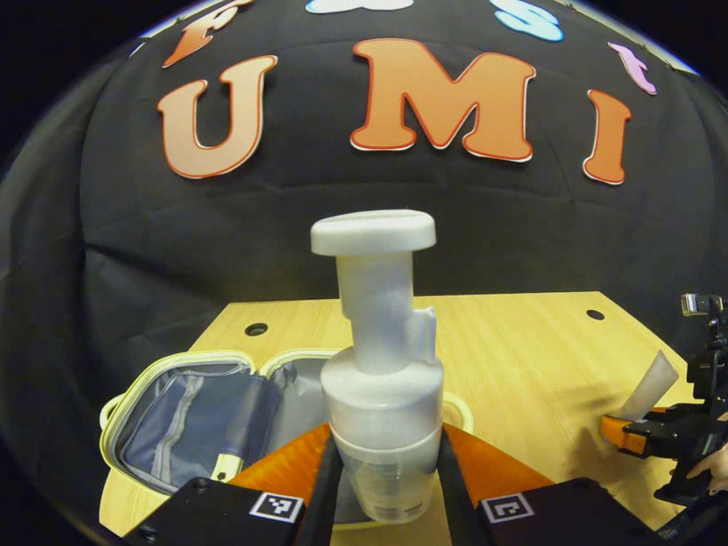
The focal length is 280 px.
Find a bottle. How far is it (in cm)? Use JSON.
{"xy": [380, 377], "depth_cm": 9.5}
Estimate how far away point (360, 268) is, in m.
0.081
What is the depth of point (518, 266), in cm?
67.6
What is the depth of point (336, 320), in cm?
65.4
